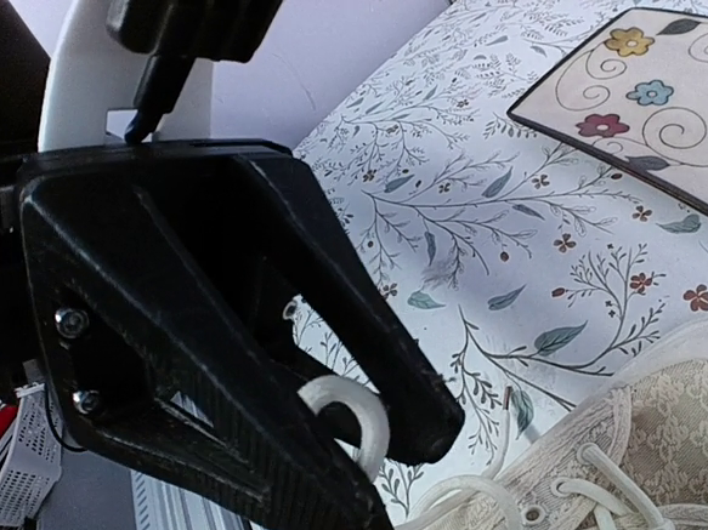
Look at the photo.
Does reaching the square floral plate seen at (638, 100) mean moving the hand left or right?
Should be right.
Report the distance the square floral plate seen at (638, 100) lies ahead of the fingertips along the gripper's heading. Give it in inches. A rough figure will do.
The square floral plate seen at (638, 100): 8 inches.
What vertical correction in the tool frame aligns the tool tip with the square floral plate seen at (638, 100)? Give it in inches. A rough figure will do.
You'd move 5 inches up.
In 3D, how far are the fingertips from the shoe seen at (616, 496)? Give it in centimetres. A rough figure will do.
About 9 centimetres straight-line.
